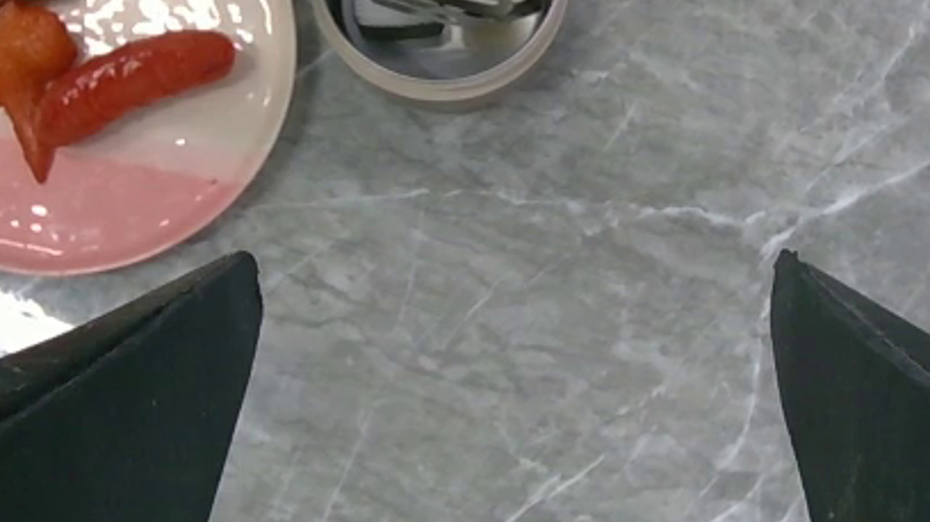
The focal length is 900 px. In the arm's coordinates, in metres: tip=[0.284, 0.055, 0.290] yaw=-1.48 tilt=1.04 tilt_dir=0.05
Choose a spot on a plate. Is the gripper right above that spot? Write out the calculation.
Plate: at (131, 192)
Spot straight below the gripper: (494, 303)
Gap right in the picture ≈ -0.169 m
Gap up in the picture ≈ 0.050 m
Picture right, in the arm's axes = (cos(yaw), sin(yaw)) = (cos(-1.48), sin(-1.48)) = (0.091, -0.996)
Picture up, in the arm's axes = (-sin(yaw), cos(yaw)) = (0.996, 0.091)
Move = gap right * picture right + gap up * picture up = -0.169 * (0.091, -0.996) + 0.050 * (0.996, 0.091) = (0.034, 0.173) m
Target = tip + move = (0.284, 0.055) + (0.034, 0.173) = (0.318, 0.228) m
Length of the move = sqrt(0.034^2 + 0.173^2) = 0.176 m
Lined up (within 0.02 m)? 0.176 >= 0.02, so no
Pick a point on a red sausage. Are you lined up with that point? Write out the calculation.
Red sausage: at (151, 69)
Spot straight below the gripper: (494, 303)
Gap right in the picture ≈ -0.155 m
Gap up in the picture ≈ 0.103 m
Picture right, in the arm's axes = (cos(yaw), sin(yaw)) = (cos(-1.48), sin(-1.48)) = (0.091, -0.996)
Picture up, in the arm's axes = (-sin(yaw), cos(yaw)) = (0.996, 0.091)
Move = gap right * picture right + gap up * picture up = -0.155 * (0.091, -0.996) + 0.103 * (0.996, 0.091) = (0.088, 0.164) m
Target = tip + move = (0.284, 0.055) + (0.088, 0.164) = (0.372, 0.219) m
Length of the move = sqrt(0.088^2 + 0.164^2) = 0.186 m
Lined up (within 0.02 m)? 0.186 >= 0.02, so no
